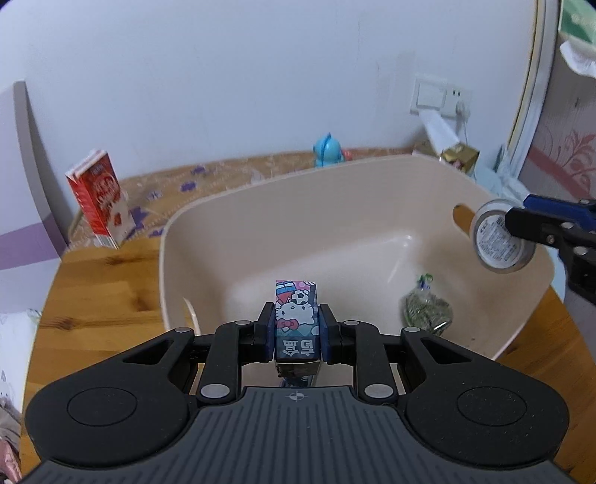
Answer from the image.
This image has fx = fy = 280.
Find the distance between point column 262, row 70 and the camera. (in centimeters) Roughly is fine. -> 42
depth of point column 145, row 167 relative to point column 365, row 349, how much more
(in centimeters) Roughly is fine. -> 41
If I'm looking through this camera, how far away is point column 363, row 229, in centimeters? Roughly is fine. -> 33
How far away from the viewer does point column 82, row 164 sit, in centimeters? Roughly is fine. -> 26
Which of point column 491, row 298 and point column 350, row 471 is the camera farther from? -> point column 491, row 298
